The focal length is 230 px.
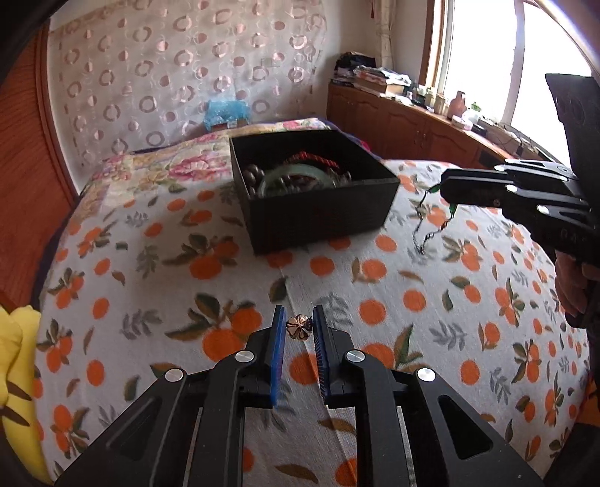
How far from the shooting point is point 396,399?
64 mm

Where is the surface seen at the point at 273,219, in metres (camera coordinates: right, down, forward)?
(-0.019, -0.025, 0.159)

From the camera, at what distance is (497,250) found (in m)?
0.213

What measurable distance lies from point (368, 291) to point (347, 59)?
2205mm

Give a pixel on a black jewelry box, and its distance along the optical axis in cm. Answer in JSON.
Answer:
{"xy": [315, 209], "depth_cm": 16.6}

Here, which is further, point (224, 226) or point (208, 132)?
point (208, 132)

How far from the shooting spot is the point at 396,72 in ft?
4.284

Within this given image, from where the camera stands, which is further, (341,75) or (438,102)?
(341,75)

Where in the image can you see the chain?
(444, 225)

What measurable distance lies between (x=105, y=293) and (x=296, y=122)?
1417 mm

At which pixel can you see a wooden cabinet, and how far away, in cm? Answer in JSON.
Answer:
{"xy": [413, 127], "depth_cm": 121.5}

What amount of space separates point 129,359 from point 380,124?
1.854 meters

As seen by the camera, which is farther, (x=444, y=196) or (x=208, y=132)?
(x=208, y=132)

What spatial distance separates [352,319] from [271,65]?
2.079m

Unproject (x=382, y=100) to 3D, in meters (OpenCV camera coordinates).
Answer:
(0.605, -1.127, 1.332)

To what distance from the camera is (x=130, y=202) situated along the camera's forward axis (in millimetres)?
225

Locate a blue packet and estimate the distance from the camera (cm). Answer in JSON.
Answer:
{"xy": [224, 110], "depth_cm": 154.3}

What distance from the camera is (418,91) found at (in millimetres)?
1291

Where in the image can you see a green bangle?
[296,175]

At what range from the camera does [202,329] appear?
0.139 metres

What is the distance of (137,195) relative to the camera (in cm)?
74.1

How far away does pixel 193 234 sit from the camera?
0.640 feet
